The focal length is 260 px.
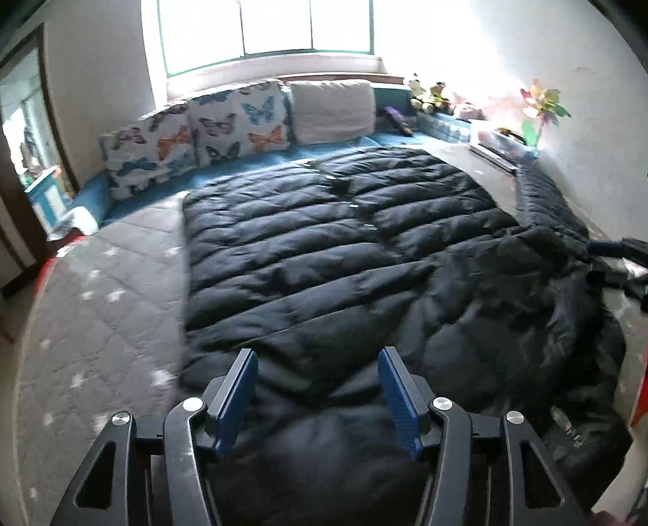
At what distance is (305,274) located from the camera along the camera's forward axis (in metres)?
0.226

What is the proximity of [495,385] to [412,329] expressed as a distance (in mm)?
79

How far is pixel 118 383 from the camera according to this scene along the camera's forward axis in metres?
0.184

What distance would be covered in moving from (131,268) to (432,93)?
243.0 cm

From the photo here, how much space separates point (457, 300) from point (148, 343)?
0.305 m

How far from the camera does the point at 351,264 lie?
0.236m

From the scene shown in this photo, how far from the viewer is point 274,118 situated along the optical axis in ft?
4.975

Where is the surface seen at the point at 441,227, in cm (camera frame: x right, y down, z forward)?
(13.8, -4.3, 28.3)

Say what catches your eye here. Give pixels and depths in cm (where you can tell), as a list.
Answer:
- paper flower (539, 112)
- large black quilted jacket (339, 244): 26.3 cm
- white pillow (333, 112): 161.6 cm
- grey star-quilted cover (96, 329): 23.0 cm

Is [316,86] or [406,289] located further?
[316,86]

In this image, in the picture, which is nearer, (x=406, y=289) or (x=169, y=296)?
(x=406, y=289)

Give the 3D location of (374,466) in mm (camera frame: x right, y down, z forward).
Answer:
(28, 110, 109)

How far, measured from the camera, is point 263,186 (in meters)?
0.363

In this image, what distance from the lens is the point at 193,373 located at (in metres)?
0.151

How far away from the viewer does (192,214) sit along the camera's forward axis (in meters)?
0.326

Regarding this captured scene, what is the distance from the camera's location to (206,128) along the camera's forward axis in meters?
1.385

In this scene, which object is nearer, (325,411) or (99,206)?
(325,411)
